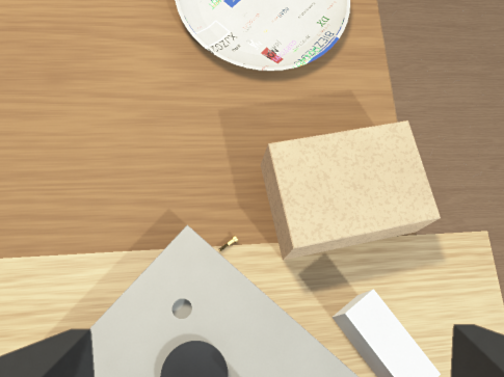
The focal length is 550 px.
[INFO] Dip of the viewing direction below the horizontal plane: 72 degrees
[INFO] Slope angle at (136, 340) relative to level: 0 degrees
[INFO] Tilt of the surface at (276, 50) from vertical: 88 degrees
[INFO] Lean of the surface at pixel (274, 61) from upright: 62 degrees
